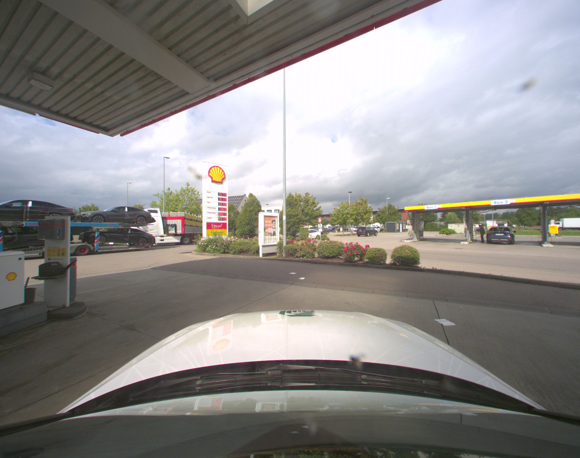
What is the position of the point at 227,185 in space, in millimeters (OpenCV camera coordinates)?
(-5660, -3503, 18339)

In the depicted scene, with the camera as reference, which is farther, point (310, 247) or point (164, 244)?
point (164, 244)

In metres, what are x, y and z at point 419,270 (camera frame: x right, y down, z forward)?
(4.45, 1.50, 7.70)

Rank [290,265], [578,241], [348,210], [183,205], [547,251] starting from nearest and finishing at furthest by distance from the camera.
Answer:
[290,265]
[547,251]
[578,241]
[348,210]
[183,205]

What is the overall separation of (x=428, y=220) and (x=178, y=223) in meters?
74.1

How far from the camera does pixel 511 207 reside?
19.3 m

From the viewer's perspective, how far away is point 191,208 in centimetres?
6065

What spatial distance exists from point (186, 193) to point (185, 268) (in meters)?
58.1

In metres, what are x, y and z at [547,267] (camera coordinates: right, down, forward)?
(10.45, 1.63, 8.96)

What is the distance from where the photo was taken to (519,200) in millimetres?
16896

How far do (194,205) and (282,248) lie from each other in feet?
190

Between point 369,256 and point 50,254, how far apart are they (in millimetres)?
9135

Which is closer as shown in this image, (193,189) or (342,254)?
(342,254)

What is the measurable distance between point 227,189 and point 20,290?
613 inches

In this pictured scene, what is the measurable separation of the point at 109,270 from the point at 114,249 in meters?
9.45

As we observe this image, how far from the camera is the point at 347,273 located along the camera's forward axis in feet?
24.5

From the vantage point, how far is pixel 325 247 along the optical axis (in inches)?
410

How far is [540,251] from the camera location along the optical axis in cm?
1394

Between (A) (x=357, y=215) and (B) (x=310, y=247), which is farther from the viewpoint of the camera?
(A) (x=357, y=215)

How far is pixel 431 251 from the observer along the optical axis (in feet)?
48.7

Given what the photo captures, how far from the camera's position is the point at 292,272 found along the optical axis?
792 centimetres

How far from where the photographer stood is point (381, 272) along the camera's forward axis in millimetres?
7681

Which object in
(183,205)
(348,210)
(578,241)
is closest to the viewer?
(578,241)
